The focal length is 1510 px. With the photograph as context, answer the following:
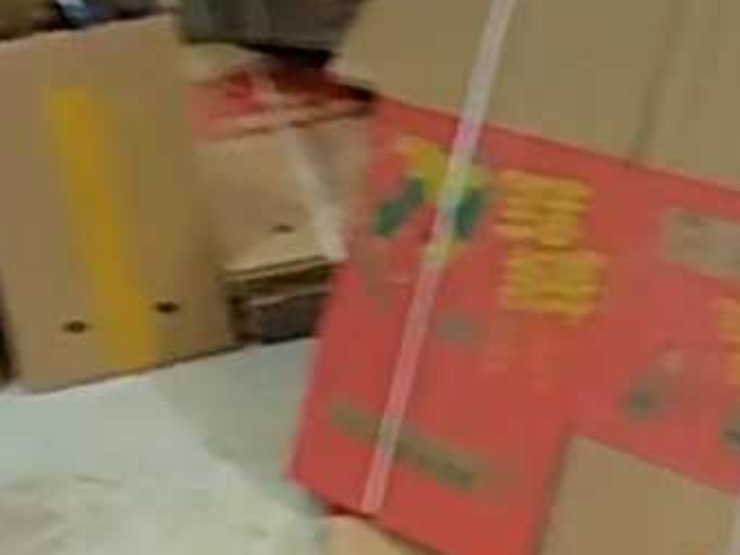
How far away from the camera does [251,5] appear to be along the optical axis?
1851 mm

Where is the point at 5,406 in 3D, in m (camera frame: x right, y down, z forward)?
(-0.318, 0.114, 1.373)

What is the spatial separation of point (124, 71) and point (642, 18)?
0.49m

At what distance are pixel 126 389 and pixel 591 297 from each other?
52.4 centimetres

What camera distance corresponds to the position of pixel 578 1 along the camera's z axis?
1443mm

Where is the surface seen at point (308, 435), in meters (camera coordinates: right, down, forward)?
(-0.048, 0.126, 1.217)

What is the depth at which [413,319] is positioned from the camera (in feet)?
3.69

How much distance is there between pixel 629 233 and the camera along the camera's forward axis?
1043 millimetres

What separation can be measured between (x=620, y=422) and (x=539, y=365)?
7.3 cm

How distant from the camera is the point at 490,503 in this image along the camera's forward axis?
108.8cm

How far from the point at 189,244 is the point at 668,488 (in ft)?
1.80

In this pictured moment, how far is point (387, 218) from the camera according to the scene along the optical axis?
119.8cm

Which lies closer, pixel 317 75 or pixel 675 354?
pixel 675 354

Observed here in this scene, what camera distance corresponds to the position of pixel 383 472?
116.8cm

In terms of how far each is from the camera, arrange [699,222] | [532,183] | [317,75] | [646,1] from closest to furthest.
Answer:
[699,222], [532,183], [646,1], [317,75]

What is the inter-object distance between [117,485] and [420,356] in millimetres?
327

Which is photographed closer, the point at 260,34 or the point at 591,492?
the point at 591,492

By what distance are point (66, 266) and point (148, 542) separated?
0.920 feet

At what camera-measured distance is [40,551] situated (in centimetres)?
121.4

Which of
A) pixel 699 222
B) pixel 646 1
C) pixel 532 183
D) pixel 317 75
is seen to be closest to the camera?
pixel 699 222

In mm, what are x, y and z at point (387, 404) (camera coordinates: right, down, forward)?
(14, 96, 1150)

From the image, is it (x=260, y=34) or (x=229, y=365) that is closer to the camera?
(x=229, y=365)

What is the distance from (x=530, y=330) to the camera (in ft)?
3.54
